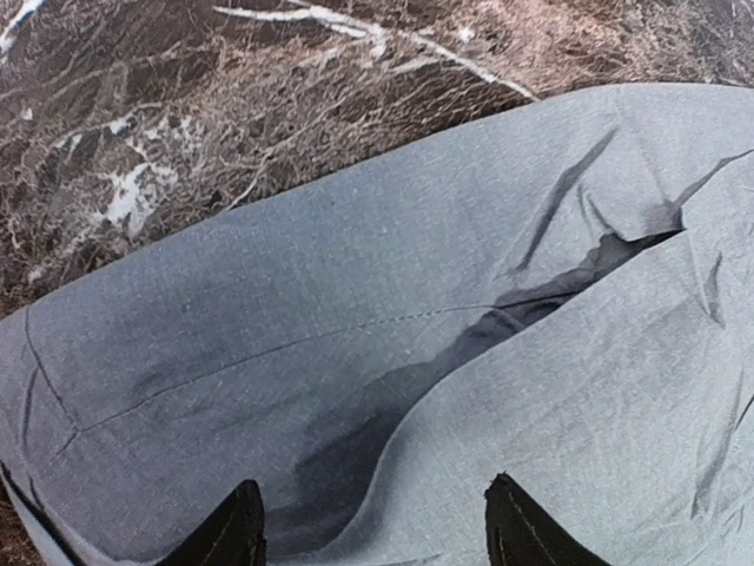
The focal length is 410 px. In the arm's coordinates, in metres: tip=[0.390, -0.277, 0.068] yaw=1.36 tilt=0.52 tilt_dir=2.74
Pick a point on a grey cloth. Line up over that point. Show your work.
Grey cloth: pixel (514, 294)
Spot straight below the gripper: (364, 455)
Offset right in the picture ≈ 0.055 m
Offset up in the picture ≈ 0.054 m
Picture right, in the arm's axes = (cos(yaw), sin(yaw)) = (cos(1.36), sin(1.36)) = (0.209, 0.978)
Picture up, in the arm's axes = (-sin(yaw), cos(yaw)) = (-0.978, 0.209)
Move = offset right × picture right + offset up × picture up = 0.055 × (0.209, 0.978) + 0.054 × (-0.978, 0.209) = (-0.041, 0.065) m
Target = tip + move = (0.390, -0.277) + (-0.041, 0.065) = (0.349, -0.212) m
Length of the move = √((-0.041)² + 0.065²) = 0.077 m
Lined up already (within 0.02 m)? 0.077 ≥ 0.02, so no
